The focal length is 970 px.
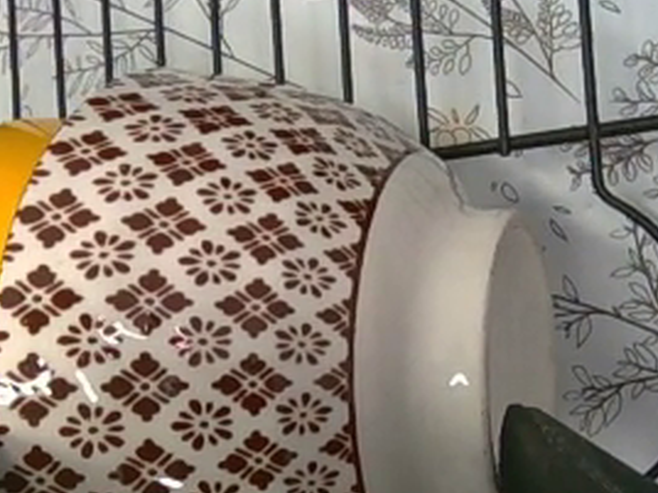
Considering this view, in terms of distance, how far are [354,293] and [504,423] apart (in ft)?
0.104

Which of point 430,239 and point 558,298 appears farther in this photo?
point 558,298

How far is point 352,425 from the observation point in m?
0.131

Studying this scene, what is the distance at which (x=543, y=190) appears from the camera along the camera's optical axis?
0.219 m

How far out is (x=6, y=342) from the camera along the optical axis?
0.427 feet

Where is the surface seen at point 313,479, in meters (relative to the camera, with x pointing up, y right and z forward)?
(-0.032, -0.002, 0.130)

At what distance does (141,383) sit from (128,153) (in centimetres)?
3.6

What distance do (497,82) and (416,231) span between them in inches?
3.15

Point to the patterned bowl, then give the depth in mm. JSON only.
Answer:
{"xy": [197, 396], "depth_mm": 128}

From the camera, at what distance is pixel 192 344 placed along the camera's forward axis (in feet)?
0.422

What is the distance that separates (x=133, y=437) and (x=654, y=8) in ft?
0.474

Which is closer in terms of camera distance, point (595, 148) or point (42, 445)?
point (42, 445)

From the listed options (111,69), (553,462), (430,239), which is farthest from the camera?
(111,69)

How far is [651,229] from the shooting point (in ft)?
0.669

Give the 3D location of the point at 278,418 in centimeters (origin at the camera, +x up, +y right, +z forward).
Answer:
(-2.3, -0.7, 12.8)

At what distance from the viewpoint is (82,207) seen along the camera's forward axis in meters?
0.137

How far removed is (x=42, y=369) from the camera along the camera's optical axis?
0.421 ft

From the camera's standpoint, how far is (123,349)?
12.8 centimetres
